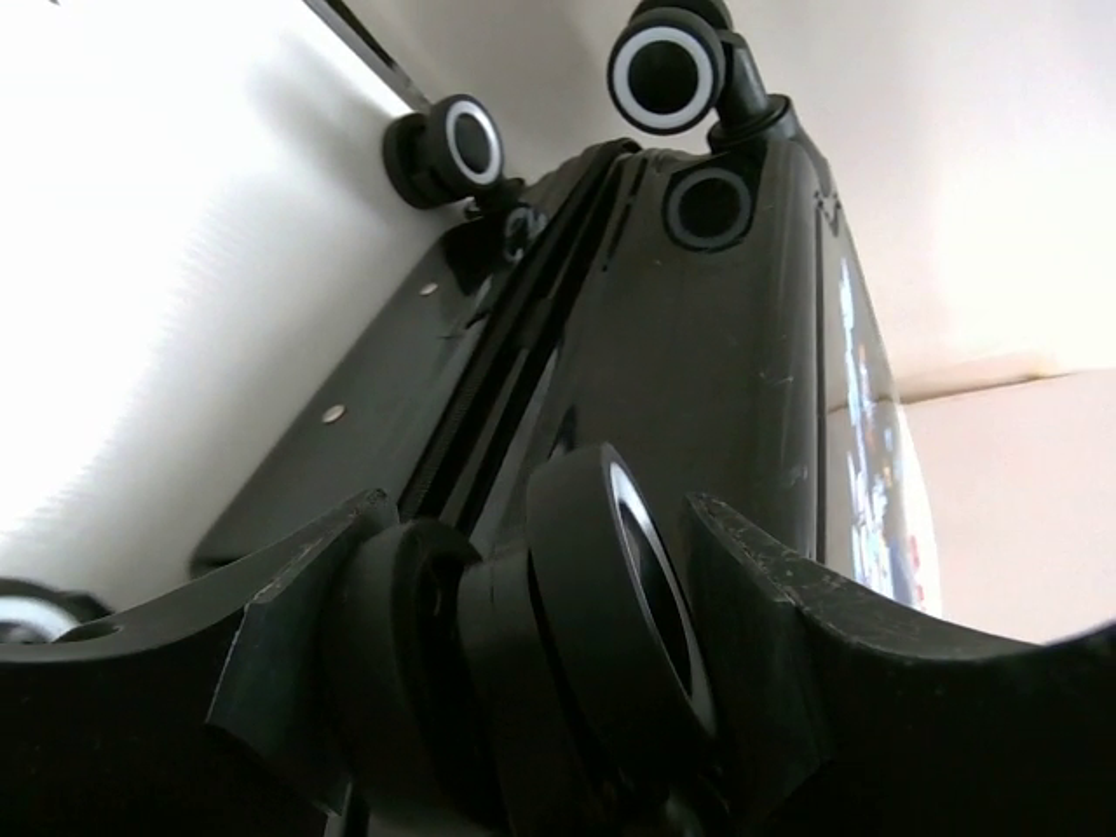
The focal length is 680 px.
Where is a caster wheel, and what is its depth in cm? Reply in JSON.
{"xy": [668, 56], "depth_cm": 30.8}
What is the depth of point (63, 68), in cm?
24.1
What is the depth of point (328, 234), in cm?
34.1
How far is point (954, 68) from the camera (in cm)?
39.6
